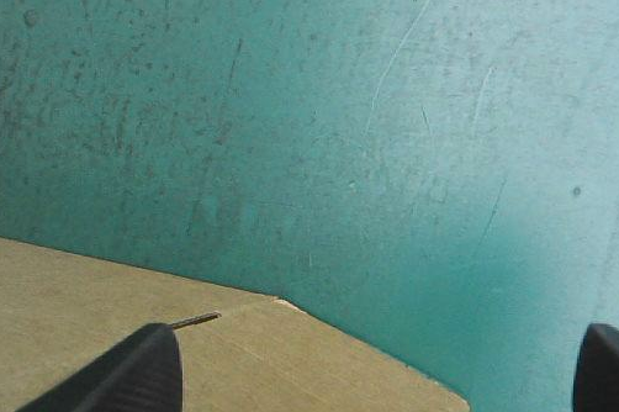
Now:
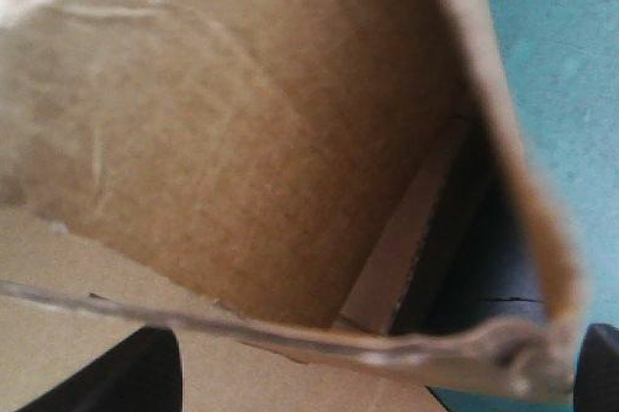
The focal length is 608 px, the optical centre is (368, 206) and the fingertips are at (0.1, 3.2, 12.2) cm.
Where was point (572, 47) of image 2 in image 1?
[285, 205]
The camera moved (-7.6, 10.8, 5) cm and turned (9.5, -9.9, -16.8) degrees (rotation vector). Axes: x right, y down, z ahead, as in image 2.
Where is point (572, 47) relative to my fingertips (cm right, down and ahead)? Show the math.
Match in image 1: (285, 205)
Lens distortion: small
Without the rotation = (285, 205) rotated by (-9.5, 9.9, 16.8) degrees = (378, 296)
Disparity in y = 296 - 47 = 249 px
Pixels from centre = 296 - 206 = 90 px
Depth = (focal length * move down - pixels from centre * move ahead) / disparity = (608 * 10.8 - 90 * 5) / 249 = (6566.4 - 450) / 249 = 6116.4 / 249 = 24.6 cm
Right of the camera = (x - centre x) * depth / focal length = (572 - 368) * 24.6 / 608 = 8.3 cm
Down from the camera = (y - centre y) * depth / focal length = (47 - 206) * 24.6 / 608 = -6.4 cm
From the fingertips = (right, down, depth) - fingertips = (8.3, -6.4, 24.6) - (0.1, 3.2, 12.2) = (8.2, -9.6, 12.4) cm
Would the fingertips close on that exact spot? no
